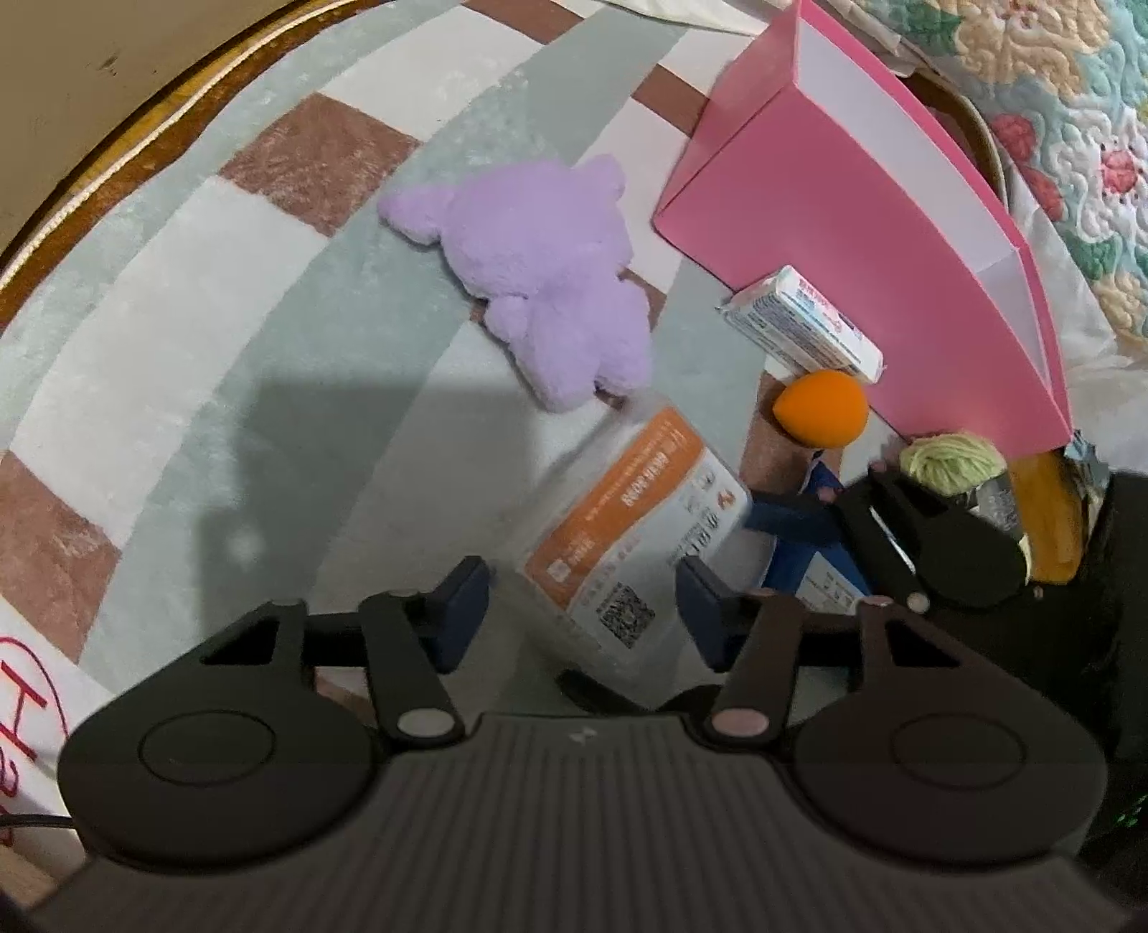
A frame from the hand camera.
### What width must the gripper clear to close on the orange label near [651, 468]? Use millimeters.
18

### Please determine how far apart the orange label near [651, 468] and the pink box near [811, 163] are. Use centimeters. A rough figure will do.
14

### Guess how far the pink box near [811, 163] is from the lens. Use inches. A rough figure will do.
7

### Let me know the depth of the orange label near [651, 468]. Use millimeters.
173

